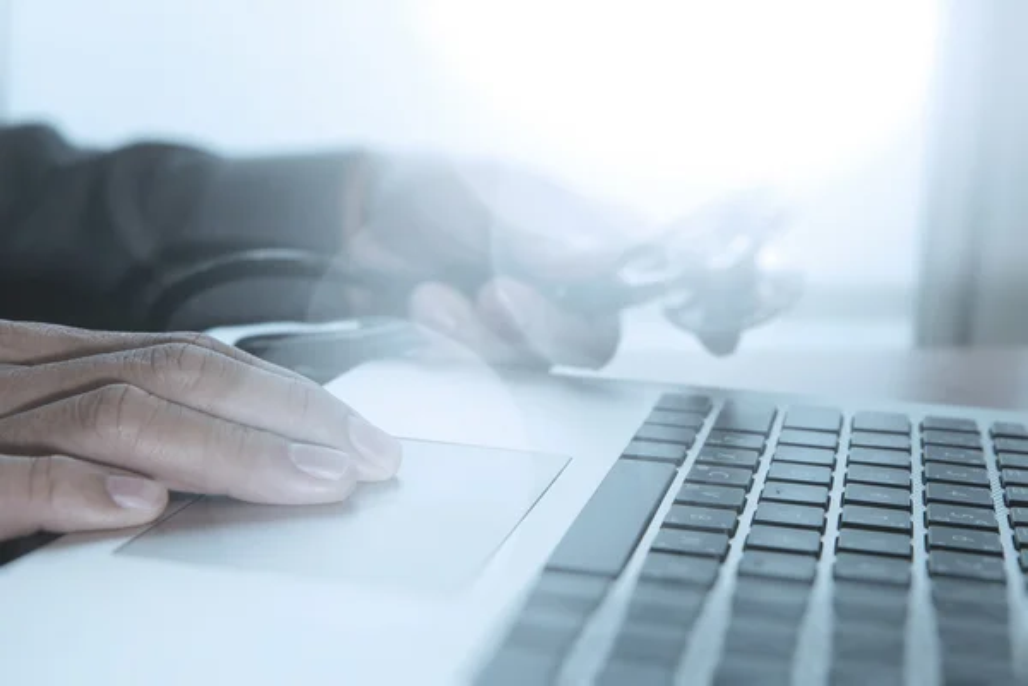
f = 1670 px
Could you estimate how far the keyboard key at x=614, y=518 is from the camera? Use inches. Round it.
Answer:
17 in
